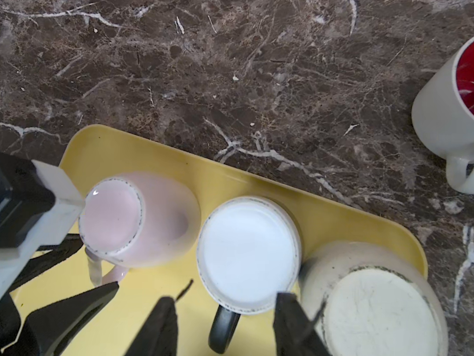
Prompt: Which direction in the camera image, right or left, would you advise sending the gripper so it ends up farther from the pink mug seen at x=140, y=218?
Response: right

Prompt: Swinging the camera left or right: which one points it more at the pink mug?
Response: left

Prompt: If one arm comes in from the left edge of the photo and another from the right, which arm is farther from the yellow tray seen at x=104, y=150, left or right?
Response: right

